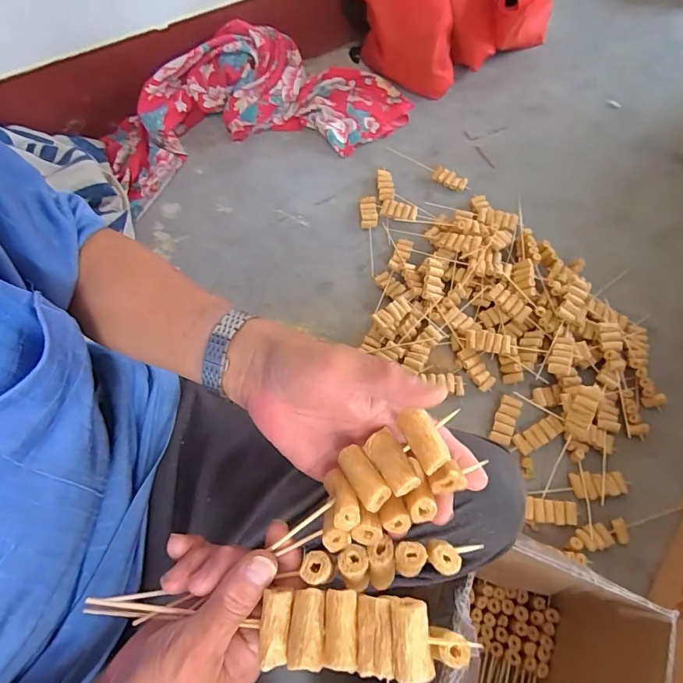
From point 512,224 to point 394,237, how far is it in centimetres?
26.7

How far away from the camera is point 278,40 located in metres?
1.08

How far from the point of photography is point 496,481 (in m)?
0.35

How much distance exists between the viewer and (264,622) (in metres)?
0.24

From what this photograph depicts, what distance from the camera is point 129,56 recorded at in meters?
1.01

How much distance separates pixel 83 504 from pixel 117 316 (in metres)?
0.13

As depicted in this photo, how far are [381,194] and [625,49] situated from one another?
3.136 feet

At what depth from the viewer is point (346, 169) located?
1.10 m

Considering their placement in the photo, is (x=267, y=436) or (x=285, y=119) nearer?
(x=267, y=436)

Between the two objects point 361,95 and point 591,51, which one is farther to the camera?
point 591,51

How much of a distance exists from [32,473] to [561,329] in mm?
869

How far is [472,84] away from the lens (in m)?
1.22

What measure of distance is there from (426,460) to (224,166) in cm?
105.5

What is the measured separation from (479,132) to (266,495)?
113.4 centimetres

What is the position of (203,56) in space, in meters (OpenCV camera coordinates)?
(-0.322, -0.662, 1.022)

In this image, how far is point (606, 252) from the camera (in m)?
1.05

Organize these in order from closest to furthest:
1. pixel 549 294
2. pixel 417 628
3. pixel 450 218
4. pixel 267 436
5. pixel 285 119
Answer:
pixel 417 628, pixel 267 436, pixel 549 294, pixel 450 218, pixel 285 119

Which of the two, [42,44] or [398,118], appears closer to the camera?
[42,44]

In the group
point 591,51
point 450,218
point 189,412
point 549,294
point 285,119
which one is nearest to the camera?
point 189,412

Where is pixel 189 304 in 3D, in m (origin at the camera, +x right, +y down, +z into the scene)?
(-0.110, -0.027, 0.317)

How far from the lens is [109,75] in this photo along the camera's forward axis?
102.8 centimetres

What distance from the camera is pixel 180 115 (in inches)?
42.65

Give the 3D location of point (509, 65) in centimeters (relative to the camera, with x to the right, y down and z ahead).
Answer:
(48.0, -78.8, 125.7)
